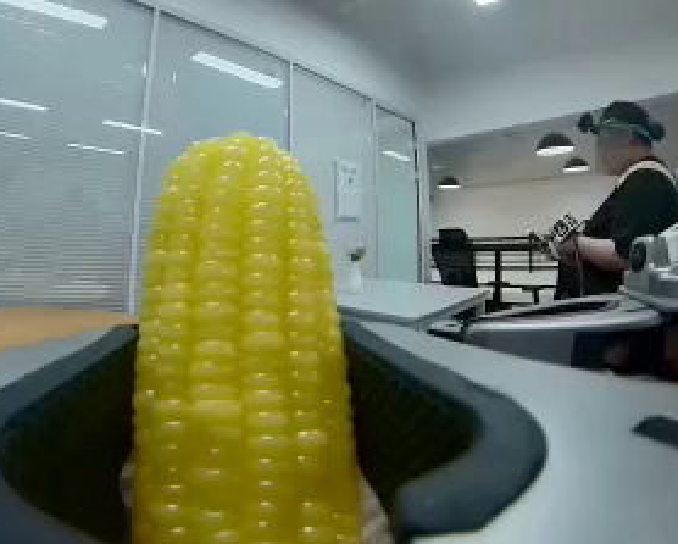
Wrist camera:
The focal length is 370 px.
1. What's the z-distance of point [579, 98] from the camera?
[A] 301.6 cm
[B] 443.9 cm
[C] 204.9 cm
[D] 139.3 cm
[A]
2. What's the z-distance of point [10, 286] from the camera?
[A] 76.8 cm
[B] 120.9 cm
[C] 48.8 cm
[B]
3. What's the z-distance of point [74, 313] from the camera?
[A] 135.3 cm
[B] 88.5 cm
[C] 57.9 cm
[A]
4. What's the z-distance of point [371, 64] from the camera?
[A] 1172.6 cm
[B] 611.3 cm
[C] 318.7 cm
[C]
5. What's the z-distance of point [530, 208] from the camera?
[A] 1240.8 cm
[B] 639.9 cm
[B]
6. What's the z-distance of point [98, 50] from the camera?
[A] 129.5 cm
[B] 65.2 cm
[A]
